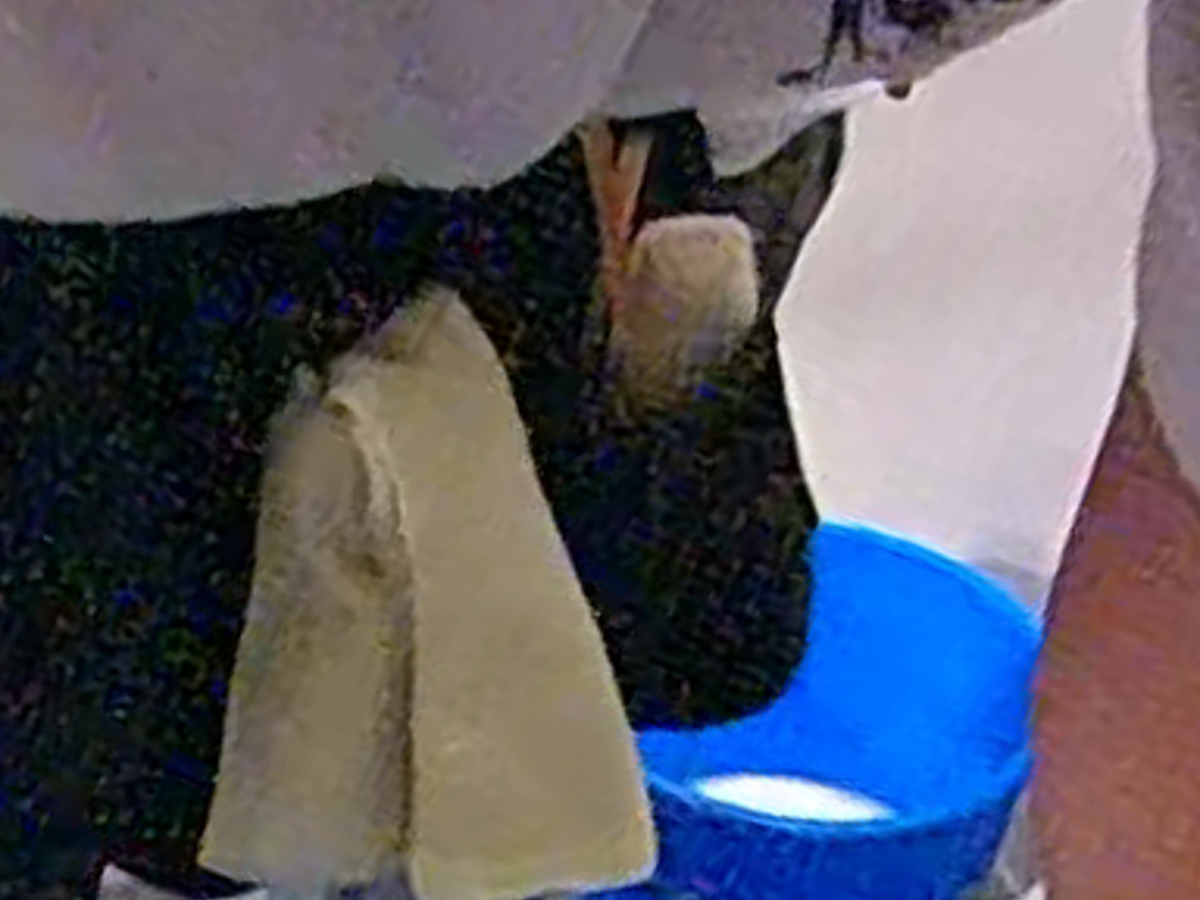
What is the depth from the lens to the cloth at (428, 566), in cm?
54.4
